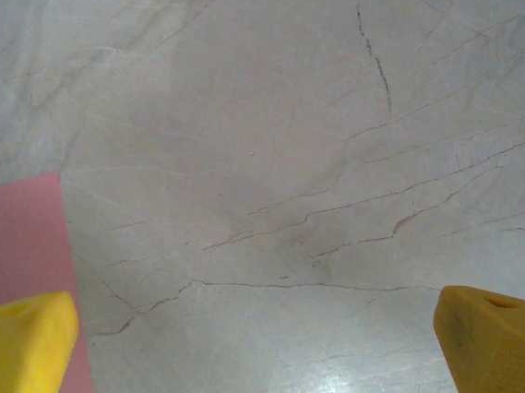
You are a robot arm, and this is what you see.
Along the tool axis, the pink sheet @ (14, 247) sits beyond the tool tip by 9 cm.
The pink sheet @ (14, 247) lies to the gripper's left.
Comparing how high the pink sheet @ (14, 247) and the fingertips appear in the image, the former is higher.
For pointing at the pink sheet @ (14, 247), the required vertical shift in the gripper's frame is down.
